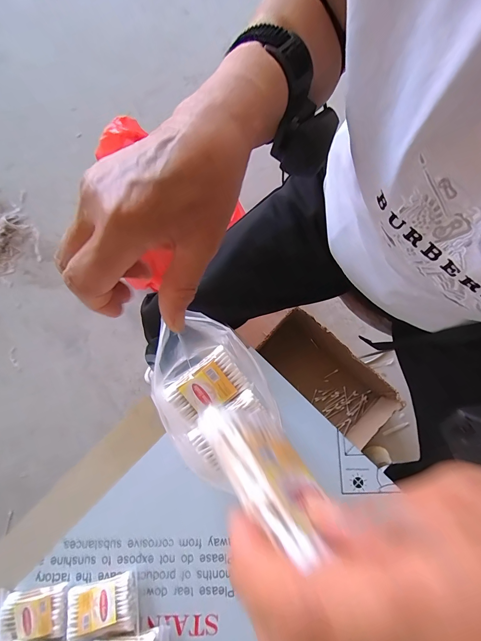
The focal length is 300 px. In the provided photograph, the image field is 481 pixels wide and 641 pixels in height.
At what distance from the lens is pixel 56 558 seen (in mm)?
395

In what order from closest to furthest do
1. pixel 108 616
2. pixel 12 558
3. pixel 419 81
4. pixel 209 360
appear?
pixel 419 81 → pixel 209 360 → pixel 108 616 → pixel 12 558

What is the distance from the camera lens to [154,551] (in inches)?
15.49

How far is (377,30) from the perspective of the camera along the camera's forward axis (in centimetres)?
17.2

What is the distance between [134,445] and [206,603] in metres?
0.217

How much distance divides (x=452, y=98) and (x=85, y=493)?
20.89 inches

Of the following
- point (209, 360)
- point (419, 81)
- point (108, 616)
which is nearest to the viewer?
point (419, 81)

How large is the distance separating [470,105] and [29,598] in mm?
626

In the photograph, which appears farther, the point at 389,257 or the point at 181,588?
the point at 181,588

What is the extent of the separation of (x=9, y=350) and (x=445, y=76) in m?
1.136

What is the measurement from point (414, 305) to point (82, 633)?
21.09 inches

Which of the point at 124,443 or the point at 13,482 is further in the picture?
the point at 13,482

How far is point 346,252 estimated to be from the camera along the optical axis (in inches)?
14.18

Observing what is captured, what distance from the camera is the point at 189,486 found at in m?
0.408

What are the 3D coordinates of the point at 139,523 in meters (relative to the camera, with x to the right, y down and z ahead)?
(-0.134, 0.273, 0.402)

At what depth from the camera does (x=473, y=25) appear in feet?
0.446

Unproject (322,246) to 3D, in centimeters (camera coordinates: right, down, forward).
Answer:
(11.0, -9.7, 39.7)

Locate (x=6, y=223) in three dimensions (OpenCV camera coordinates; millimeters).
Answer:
(-744, -308, 990)

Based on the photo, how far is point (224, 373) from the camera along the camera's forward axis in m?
0.304

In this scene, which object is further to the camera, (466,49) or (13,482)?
(13,482)

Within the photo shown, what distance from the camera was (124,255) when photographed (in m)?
0.151

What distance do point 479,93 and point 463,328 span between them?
266 millimetres

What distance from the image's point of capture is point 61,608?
365 millimetres
